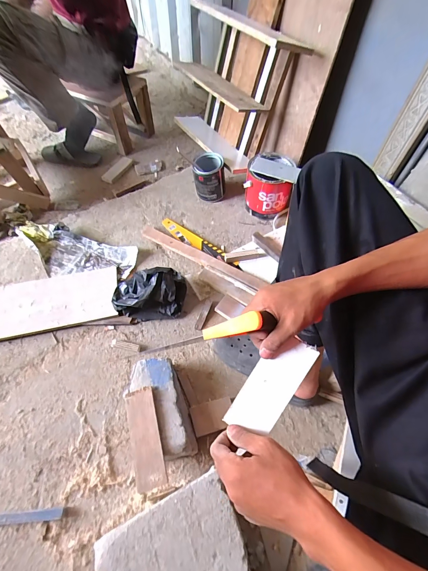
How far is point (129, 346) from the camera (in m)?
0.743
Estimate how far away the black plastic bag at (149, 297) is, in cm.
78.8
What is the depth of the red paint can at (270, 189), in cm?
98.1
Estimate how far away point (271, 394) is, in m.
0.374
